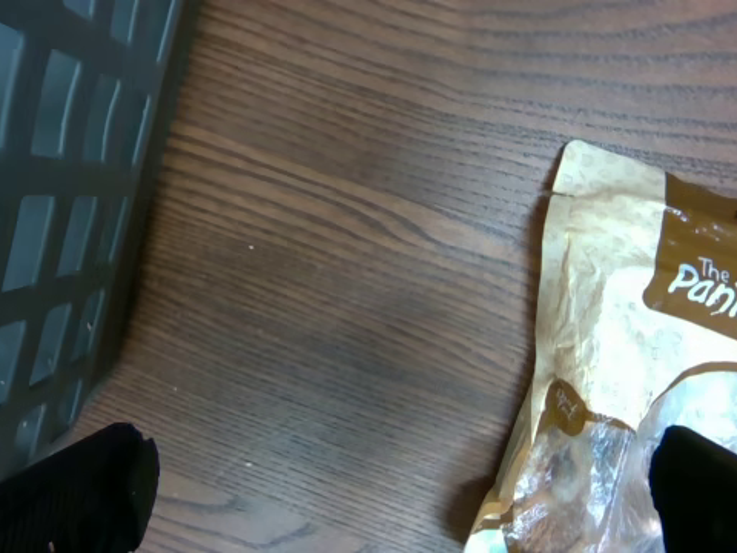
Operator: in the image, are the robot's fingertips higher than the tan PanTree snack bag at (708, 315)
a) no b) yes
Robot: a)
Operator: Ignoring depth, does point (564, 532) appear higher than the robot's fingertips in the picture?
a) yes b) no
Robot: b)
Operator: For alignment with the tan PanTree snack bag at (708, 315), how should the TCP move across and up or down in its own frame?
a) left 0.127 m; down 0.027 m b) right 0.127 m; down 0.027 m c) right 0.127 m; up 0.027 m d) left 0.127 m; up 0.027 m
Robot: b)
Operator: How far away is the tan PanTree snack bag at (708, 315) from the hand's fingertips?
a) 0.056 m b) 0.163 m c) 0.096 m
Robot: b)
